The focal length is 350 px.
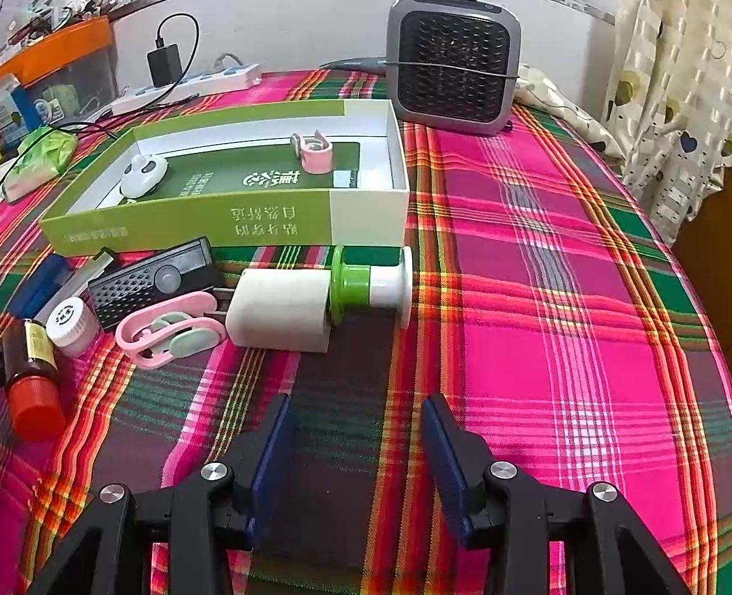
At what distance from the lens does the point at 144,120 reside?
1.216 feet

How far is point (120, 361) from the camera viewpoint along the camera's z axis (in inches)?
5.26

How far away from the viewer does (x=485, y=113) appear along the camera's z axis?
0.271 m

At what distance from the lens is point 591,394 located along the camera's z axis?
12.7 centimetres

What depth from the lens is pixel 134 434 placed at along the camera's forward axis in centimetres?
11.2

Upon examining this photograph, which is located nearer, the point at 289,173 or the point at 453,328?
the point at 453,328

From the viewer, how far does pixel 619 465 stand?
0.343 feet

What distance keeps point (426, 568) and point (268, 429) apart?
0.068m

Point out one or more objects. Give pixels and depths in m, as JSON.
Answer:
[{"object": "grey heater", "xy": [452, 70], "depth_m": 0.251}, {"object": "green-and-white spool", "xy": [371, 286], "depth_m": 0.135}, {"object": "white plug", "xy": [279, 308], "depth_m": 0.131}, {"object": "plaid cloth", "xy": [557, 331], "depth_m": 0.149}]

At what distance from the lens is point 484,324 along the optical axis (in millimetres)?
152

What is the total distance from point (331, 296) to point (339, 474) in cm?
6.6

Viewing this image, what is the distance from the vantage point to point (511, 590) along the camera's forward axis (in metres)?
0.041

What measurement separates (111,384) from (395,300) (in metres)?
0.132

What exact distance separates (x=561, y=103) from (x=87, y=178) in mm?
552

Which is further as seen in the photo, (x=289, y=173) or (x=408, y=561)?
(x=289, y=173)

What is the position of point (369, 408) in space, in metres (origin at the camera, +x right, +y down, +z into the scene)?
(0.001, 0.041, 0.126)

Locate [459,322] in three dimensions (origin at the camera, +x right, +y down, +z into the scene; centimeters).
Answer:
(4.1, 1.1, 15.2)
